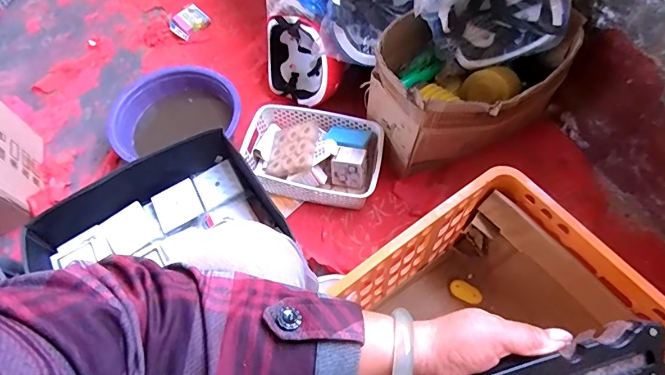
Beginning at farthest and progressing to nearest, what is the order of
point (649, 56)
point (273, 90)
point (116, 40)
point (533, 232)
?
point (116, 40)
point (273, 90)
point (649, 56)
point (533, 232)

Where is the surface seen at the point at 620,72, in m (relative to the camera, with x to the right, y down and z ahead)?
(0.543, -0.216, 0.767)

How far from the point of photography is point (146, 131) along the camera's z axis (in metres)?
0.99

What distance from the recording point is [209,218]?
0.82 m

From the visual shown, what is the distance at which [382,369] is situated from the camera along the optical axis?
0.925ft

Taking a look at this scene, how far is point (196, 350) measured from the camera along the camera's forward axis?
268 mm

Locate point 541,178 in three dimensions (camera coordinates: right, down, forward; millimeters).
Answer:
(467, -20, 906)

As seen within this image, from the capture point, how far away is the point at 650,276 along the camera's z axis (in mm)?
805

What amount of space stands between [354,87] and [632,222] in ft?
2.35

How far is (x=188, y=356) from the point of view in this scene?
26.6cm

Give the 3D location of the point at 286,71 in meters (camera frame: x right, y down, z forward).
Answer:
(-0.122, -0.305, 1.060)

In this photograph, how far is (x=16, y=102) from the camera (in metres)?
1.11

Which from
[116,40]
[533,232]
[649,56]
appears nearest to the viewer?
[533,232]

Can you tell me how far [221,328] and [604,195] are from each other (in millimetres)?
904

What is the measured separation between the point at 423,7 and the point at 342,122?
30.2cm

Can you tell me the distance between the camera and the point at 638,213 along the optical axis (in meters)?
0.86

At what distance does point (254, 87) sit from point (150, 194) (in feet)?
1.38

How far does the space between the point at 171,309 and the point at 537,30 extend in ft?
2.62

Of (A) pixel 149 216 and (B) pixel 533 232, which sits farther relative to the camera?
(A) pixel 149 216

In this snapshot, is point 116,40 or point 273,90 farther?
point 116,40

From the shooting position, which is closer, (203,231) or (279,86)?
(203,231)

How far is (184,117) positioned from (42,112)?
443 millimetres

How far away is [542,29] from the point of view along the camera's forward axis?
751 millimetres
